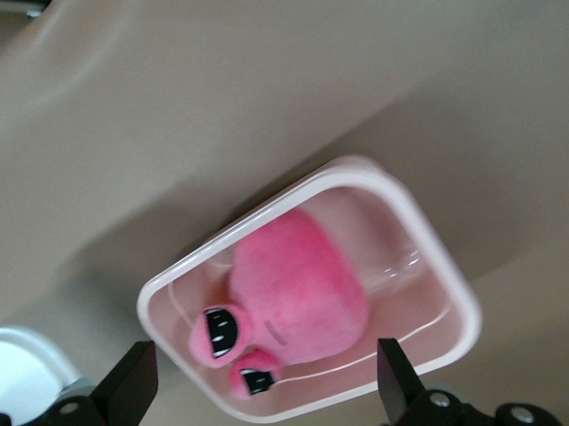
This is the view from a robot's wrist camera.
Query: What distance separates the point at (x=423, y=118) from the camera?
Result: 41.0 centimetres
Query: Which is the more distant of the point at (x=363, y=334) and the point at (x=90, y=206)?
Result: the point at (x=90, y=206)
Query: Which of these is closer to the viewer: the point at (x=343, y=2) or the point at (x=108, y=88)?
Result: the point at (x=343, y=2)
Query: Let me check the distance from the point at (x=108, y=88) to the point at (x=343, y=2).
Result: 30.0 centimetres
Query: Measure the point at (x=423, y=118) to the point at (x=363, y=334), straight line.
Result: 25.3 centimetres
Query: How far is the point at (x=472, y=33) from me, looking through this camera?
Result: 36.7 centimetres
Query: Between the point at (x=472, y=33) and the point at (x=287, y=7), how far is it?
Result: 18.9 centimetres
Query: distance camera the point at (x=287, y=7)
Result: 39.0 centimetres
